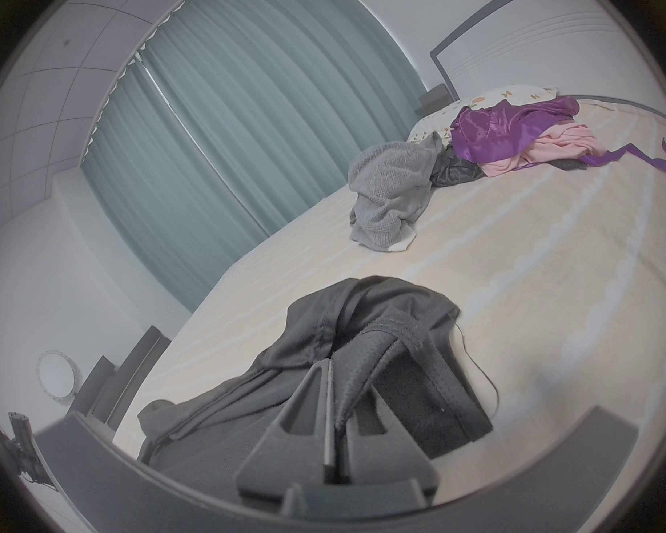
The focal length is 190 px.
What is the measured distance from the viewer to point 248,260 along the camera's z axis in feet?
3.228

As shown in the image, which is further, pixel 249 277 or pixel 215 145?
pixel 215 145

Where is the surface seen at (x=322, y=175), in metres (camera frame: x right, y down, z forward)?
(-0.075, -0.673, 1.306)

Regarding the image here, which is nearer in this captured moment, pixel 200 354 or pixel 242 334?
pixel 242 334

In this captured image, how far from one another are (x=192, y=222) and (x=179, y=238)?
27.1 cm

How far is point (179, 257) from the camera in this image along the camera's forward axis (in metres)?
1.635

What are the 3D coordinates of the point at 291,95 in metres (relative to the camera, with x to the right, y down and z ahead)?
(-0.289, -1.185, 1.010)

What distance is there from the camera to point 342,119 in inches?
43.71

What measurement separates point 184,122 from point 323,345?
1913 mm

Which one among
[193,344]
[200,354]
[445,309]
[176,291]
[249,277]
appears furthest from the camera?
[176,291]

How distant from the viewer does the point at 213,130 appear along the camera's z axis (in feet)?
3.577

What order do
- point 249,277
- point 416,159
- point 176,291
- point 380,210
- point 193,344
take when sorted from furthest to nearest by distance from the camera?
1. point 176,291
2. point 249,277
3. point 193,344
4. point 416,159
5. point 380,210

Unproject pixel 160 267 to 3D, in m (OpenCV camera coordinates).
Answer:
(-1.997, 0.016, 1.702)

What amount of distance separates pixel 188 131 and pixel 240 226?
0.937 meters

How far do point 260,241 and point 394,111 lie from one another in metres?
1.505

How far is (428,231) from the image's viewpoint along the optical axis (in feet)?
0.771

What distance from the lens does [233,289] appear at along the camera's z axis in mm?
662

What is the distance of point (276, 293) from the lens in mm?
375

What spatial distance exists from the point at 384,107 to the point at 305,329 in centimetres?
157.6

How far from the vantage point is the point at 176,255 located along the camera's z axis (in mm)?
1627

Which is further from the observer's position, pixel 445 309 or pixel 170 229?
pixel 170 229

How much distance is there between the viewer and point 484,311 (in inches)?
4.55

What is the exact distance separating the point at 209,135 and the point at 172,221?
2.948 ft
